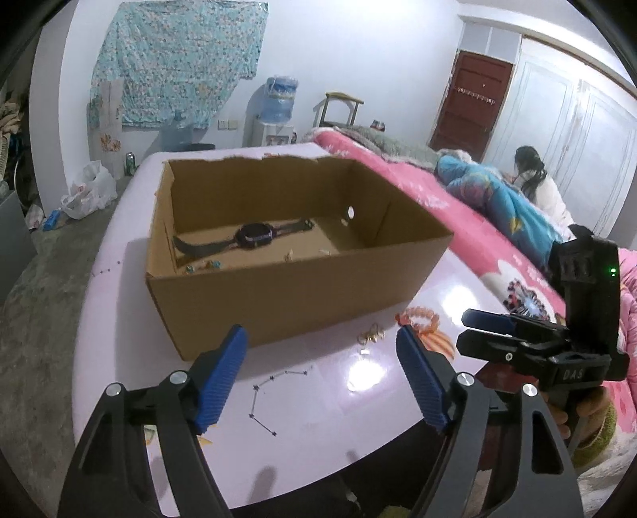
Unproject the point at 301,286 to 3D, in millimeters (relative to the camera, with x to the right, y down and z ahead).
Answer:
(-12, 13, 180)

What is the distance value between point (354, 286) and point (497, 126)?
2.871 metres

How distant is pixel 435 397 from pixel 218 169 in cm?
32.8

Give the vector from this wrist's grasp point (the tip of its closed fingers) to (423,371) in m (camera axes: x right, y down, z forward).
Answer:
(0.039, 0.003, -0.051)

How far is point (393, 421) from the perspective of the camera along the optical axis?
0.631ft

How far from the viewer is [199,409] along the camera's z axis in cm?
6.0

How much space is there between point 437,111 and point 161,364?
3.396 m

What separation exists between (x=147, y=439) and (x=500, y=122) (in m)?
3.102

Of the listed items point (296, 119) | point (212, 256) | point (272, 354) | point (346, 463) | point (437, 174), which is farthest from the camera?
point (296, 119)

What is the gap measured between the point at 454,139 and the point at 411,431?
3101mm

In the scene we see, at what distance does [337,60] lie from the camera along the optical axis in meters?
1.552

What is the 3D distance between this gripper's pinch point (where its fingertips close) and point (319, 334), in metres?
0.125

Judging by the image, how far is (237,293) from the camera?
15.5 cm

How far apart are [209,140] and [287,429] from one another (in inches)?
81.48

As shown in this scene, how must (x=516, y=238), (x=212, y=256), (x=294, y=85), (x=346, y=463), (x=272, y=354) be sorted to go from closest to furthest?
(x=346, y=463), (x=272, y=354), (x=212, y=256), (x=516, y=238), (x=294, y=85)

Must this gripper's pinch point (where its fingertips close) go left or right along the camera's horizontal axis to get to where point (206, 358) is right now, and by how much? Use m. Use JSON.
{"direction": "left", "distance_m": 0.043}

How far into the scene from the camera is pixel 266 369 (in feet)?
0.684

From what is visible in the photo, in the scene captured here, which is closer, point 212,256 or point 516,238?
point 212,256

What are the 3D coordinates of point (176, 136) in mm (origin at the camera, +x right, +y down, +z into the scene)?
(-1054, -986, 1403)

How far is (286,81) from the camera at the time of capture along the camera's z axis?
4.588ft

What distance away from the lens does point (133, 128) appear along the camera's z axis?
1202 mm

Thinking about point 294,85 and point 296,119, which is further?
point 296,119

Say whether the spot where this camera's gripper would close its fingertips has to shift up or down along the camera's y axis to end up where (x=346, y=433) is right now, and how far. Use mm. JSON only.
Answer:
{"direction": "down", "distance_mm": 109}

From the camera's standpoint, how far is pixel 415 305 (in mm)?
313

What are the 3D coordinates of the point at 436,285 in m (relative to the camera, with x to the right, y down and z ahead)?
(0.182, 0.026, 0.348)

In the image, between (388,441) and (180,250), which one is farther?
(180,250)

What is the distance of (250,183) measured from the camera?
32.2 cm
